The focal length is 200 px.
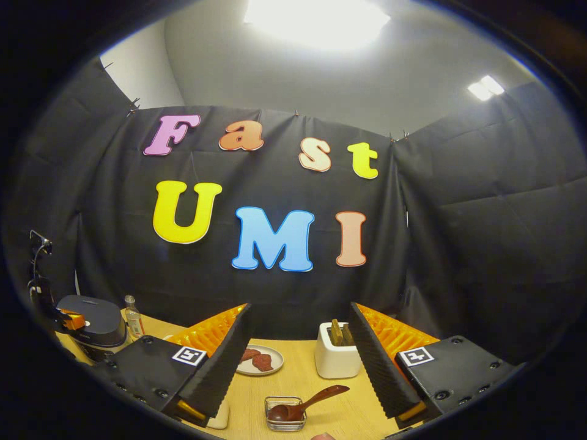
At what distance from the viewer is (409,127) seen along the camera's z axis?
2.115 m

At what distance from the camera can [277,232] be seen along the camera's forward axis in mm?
827

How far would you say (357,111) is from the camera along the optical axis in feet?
6.967

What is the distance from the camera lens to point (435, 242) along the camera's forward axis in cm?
76.8

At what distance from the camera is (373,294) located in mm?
836

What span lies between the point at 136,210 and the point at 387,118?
2.860m

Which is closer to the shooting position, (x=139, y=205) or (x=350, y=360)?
(x=350, y=360)

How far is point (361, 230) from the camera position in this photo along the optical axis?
0.922 meters

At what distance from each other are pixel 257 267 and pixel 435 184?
38.82 inches

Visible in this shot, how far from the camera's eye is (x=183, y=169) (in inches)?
31.77

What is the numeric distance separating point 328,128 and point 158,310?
1.482 m

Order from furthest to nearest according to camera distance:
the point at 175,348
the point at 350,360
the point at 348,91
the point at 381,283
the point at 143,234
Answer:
the point at 348,91 → the point at 381,283 → the point at 143,234 → the point at 350,360 → the point at 175,348

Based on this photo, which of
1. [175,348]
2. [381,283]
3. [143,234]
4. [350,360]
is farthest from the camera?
[381,283]

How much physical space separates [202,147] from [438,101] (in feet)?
8.942

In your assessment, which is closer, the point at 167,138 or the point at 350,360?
the point at 350,360

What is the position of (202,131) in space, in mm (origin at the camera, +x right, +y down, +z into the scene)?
(-498, -542, 876)

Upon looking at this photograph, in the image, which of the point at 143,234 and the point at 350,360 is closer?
the point at 350,360

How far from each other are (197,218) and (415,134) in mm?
1454

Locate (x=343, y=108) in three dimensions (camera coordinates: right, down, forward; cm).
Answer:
(63.3, -167.0, 212.5)

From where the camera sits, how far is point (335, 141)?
1102 millimetres

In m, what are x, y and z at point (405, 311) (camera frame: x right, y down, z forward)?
(0.562, 0.526, 0.766)

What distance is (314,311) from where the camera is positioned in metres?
0.766

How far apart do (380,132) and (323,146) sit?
0.714m
